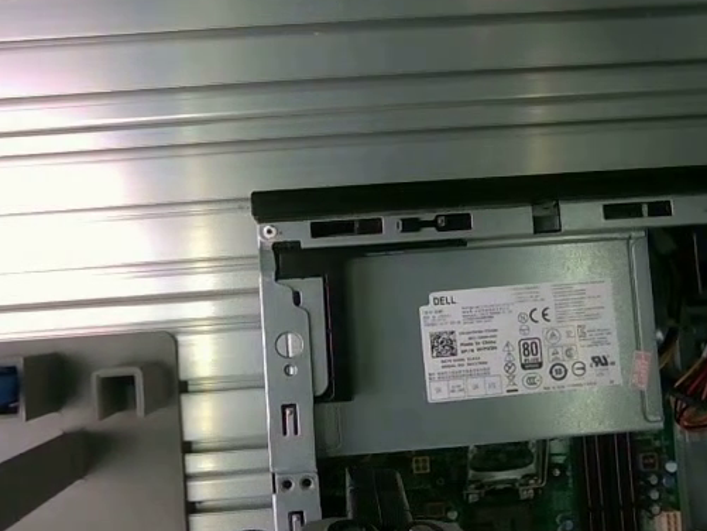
depth of the surface at (697,212) ... 21.7 centimeters.
depth of the power supply at (491,414) ... 21.6 centimeters.
depth of the grey fixture at (40,478) ... 29.4 centimeters.
